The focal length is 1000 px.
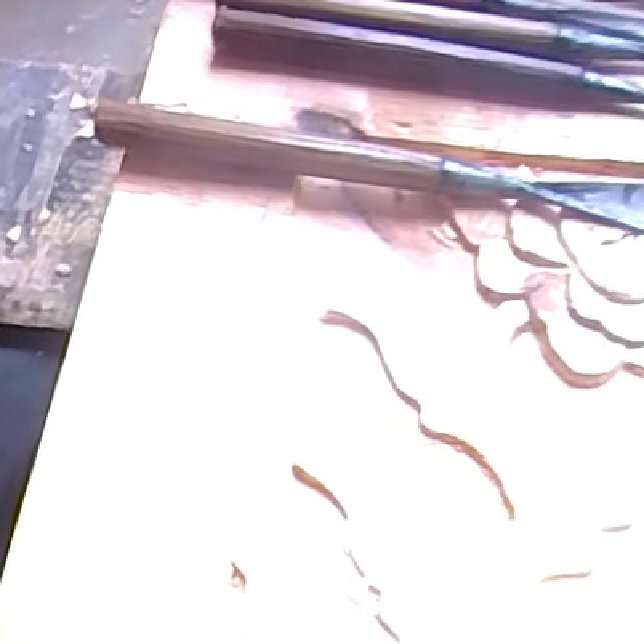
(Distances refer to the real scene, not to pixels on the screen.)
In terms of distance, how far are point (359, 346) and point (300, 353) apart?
0.077 feet

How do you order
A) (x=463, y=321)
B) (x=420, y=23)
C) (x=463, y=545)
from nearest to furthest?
(x=463, y=545), (x=463, y=321), (x=420, y=23)

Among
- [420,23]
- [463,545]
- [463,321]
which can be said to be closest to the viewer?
[463,545]

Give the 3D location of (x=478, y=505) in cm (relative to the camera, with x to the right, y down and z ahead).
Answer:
(5.6, 6.6, 36.5)

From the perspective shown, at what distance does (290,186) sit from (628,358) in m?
0.15

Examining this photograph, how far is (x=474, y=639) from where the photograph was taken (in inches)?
13.49

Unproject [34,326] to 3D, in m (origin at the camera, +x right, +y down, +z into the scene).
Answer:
(-0.130, 0.002, 0.446)

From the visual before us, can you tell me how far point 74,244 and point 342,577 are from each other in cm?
20.5

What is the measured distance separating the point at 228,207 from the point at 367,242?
0.06 m

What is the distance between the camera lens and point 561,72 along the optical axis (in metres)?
0.43

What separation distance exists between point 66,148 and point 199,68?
0.08 meters

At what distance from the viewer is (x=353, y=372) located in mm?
389

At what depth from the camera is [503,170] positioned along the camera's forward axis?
0.42 meters

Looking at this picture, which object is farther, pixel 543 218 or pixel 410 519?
pixel 543 218

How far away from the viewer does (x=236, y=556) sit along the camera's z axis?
357mm

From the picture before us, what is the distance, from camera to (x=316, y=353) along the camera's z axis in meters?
0.39

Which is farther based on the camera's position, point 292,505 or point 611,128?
point 611,128

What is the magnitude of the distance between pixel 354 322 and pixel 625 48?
0.18 meters

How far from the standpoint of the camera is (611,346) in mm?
388

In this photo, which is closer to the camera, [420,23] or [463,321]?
[463,321]

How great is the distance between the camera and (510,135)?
430 mm

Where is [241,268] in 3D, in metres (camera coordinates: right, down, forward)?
(-0.034, -0.022, 0.410)

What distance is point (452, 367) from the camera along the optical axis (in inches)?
15.26
